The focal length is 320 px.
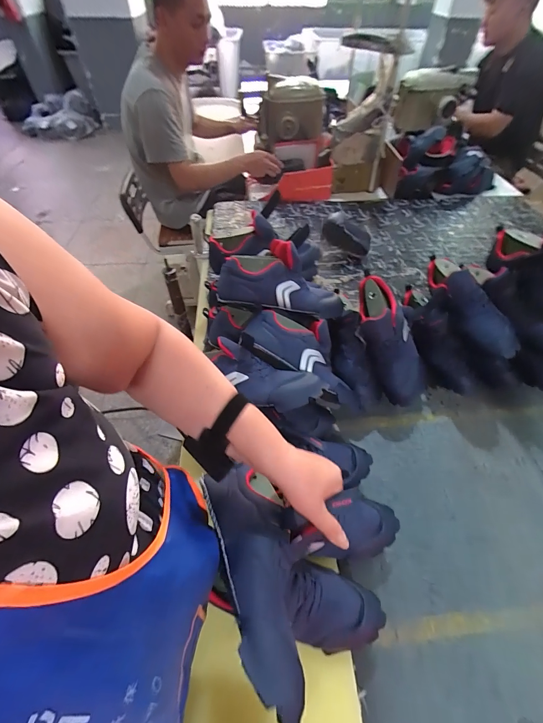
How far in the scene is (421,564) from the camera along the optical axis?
56.0 cm

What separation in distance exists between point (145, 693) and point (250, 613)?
0.420 ft

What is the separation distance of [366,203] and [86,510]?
1322 mm

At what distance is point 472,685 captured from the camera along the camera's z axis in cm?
46.7

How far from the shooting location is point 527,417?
71.4 centimetres

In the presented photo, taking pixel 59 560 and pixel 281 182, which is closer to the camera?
pixel 59 560

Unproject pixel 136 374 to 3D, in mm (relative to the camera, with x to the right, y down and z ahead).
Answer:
(-155, 15, 369)

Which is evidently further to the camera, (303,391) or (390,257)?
(390,257)

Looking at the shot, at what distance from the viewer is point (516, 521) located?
2.004ft

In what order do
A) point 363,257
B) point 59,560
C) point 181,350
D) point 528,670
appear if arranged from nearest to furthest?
1. point 59,560
2. point 181,350
3. point 528,670
4. point 363,257

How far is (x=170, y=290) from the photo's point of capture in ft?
3.168

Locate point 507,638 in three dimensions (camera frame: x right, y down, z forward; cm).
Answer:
(36.4, 42.7, 49.6)

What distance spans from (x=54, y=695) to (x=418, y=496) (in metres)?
0.625

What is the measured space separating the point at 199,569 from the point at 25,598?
20.8 cm

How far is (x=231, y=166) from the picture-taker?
1140 millimetres

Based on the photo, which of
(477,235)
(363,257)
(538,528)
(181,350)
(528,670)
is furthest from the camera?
(477,235)

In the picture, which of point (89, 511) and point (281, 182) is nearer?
point (89, 511)

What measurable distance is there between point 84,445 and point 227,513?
0.861 ft

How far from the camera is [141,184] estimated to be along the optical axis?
1.442 metres

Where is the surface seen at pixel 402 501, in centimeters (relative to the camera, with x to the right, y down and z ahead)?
(25.4, 27.3, 62.5)

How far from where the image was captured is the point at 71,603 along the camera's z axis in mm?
161

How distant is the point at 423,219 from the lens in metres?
1.133

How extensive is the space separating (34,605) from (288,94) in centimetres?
153.2
